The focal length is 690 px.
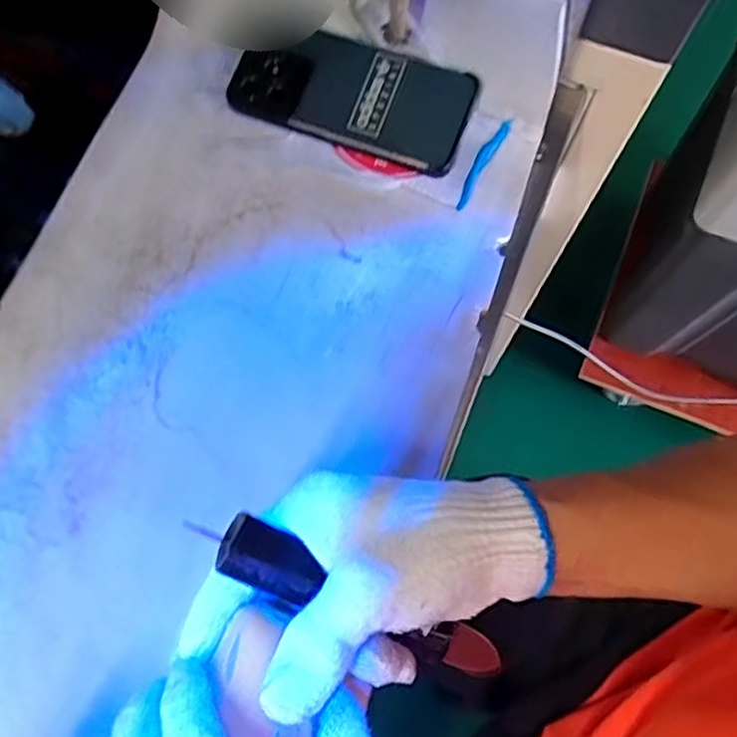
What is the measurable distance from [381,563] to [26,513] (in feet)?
0.755

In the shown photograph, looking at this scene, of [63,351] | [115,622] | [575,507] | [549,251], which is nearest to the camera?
[575,507]

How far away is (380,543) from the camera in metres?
0.300

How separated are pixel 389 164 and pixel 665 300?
2.621ft

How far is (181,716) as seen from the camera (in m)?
0.271

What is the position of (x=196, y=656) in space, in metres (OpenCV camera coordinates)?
(-0.077, 0.129, 0.308)

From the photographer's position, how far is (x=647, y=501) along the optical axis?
1.083 feet

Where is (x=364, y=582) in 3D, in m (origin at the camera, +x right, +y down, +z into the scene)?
(-0.002, 0.091, 0.292)

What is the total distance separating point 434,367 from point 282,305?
0.108 meters

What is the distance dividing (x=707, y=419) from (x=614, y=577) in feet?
2.771

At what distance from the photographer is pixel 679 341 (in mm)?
1068

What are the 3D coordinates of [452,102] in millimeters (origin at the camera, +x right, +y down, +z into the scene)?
(59, -186, 482)

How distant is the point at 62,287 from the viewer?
448 mm

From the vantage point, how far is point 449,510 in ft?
1.027

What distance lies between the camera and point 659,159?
1175 millimetres

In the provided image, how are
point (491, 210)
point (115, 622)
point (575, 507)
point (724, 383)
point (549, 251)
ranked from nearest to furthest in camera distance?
point (575, 507)
point (115, 622)
point (491, 210)
point (549, 251)
point (724, 383)

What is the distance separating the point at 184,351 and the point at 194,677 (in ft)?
0.686

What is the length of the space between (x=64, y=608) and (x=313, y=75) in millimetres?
380

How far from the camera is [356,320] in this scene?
0.450 m

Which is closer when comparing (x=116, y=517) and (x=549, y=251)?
(x=116, y=517)

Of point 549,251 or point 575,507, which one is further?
point 549,251

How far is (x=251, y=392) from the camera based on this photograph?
430mm

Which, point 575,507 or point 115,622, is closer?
point 575,507
